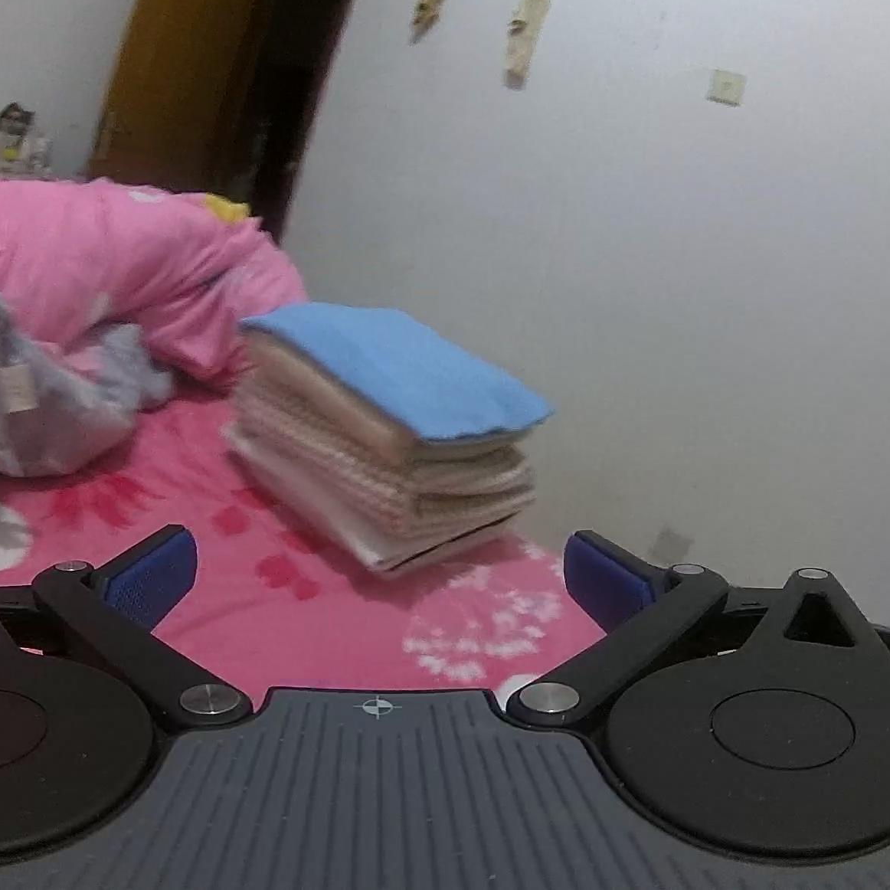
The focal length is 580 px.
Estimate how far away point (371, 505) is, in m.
0.480
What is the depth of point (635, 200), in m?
1.200
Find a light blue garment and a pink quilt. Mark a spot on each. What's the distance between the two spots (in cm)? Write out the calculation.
Light blue garment: pixel (439, 390), depth ~ 50.2 cm
Pink quilt: pixel (277, 608), depth ~ 45.8 cm
Offset in the image plane ~ 23.1 cm
Depth offset = 50.2 - 45.8 = 4.4 cm
Total distance = sqrt(offset in the image plane**2 + depth offset**2) = sqrt(23.1**2 + 4.4**2) = 23.5 cm
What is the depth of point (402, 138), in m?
1.678
